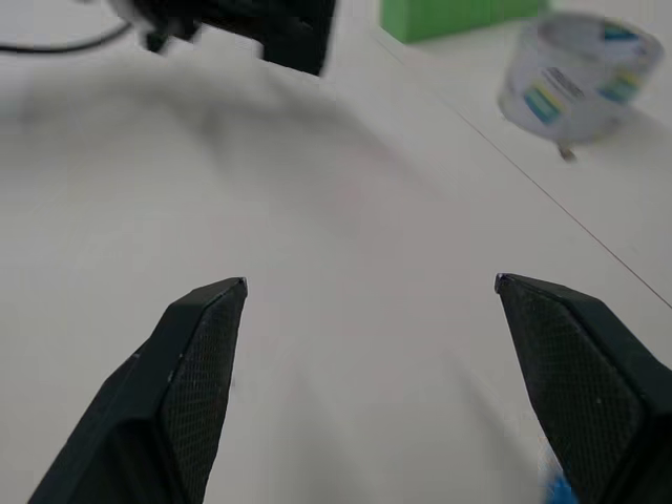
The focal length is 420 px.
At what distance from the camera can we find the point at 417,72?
35.7cm

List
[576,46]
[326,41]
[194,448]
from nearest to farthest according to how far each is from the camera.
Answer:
[194,448]
[326,41]
[576,46]

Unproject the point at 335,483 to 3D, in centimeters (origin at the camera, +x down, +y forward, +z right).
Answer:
(8.0, 14.2, 0.2)

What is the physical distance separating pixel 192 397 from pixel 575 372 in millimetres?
65

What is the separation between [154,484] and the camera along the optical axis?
61 mm

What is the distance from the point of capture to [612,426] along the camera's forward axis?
2.44 inches

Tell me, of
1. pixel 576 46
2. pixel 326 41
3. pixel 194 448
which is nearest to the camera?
pixel 194 448

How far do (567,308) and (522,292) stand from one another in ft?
0.057

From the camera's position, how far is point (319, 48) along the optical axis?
0.769 feet

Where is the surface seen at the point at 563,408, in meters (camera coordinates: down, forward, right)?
(0.028, 0.074, 0.042)

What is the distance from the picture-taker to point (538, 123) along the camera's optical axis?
0.286 m

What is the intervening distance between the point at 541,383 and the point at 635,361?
22 mm

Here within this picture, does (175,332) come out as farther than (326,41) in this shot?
No

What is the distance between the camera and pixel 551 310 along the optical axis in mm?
78

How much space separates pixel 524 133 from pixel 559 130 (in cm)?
3.4

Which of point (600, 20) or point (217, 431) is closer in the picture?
point (217, 431)

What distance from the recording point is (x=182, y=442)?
0.207 feet

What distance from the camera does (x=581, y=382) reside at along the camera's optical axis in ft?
0.227

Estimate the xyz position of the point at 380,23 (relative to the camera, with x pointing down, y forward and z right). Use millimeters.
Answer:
(-217, 391, 48)

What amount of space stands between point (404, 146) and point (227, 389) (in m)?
0.243

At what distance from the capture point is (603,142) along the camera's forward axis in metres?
0.308

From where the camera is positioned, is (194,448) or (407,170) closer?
(194,448)

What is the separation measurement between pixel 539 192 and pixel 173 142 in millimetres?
248
